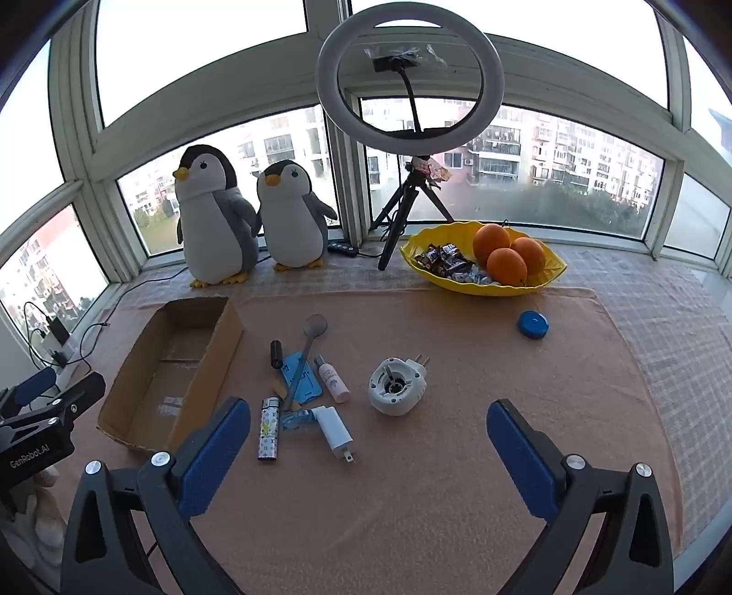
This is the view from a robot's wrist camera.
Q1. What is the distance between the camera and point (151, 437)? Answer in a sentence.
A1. Its depth is about 0.290 m.

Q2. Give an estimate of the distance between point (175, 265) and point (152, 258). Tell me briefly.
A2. About 0.135 m, straight-line.

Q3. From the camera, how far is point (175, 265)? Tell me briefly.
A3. About 0.654 m.

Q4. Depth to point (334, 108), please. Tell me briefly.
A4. Close to 0.317 m.

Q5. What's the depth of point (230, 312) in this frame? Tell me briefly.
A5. Approximately 0.396 m.

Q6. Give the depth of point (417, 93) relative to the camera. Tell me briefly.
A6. 0.380 m from the camera.

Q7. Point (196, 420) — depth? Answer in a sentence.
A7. I'd estimate 0.285 m.

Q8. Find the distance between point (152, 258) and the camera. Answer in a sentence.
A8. I'd say 0.677 m.

